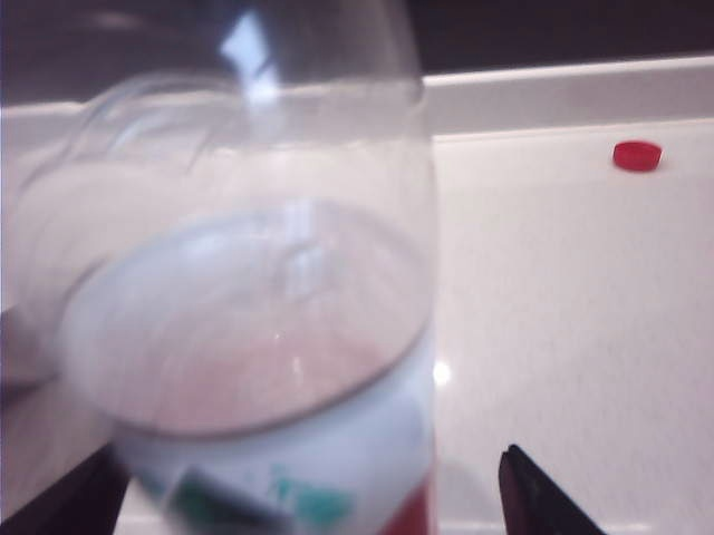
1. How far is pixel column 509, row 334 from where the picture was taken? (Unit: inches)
About 10.3 inches.
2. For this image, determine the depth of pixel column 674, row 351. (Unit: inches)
Close to 9.5 inches.
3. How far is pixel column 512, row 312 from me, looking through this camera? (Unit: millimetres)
It's about 275 millimetres away.
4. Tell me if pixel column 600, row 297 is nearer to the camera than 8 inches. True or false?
False.
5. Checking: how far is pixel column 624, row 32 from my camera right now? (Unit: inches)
18.0 inches or so.
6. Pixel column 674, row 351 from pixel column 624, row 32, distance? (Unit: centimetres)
About 34.0 centimetres.
